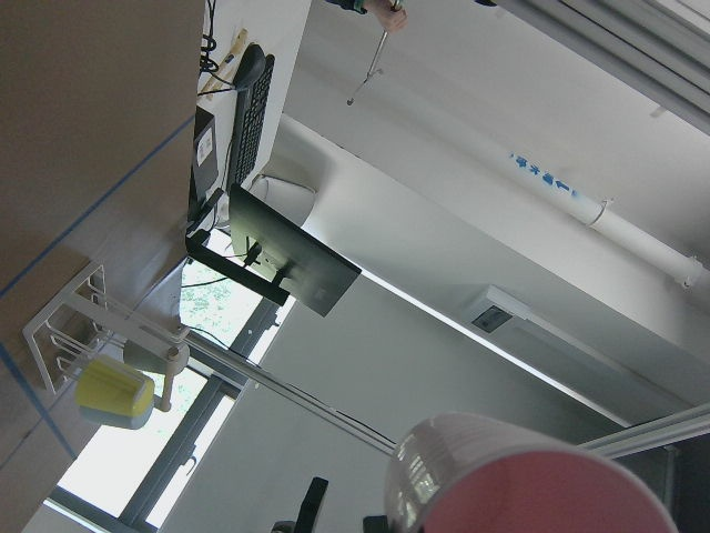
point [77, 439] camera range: 110.5 cm
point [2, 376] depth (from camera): 65.8 cm
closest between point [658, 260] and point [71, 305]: point [71, 305]
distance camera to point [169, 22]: 57.7 cm
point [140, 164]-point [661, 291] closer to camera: point [140, 164]
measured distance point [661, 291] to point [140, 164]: 262.4 cm
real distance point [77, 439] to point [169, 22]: 91.7 cm
